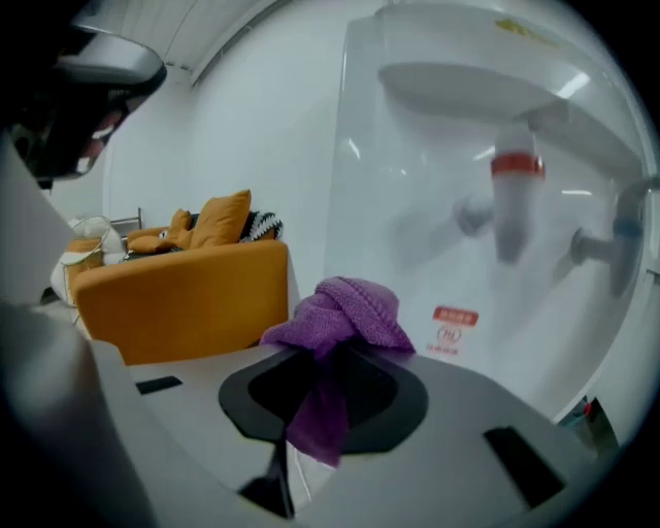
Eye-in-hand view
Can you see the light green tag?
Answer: nope
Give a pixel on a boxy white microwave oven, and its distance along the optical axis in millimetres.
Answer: not found
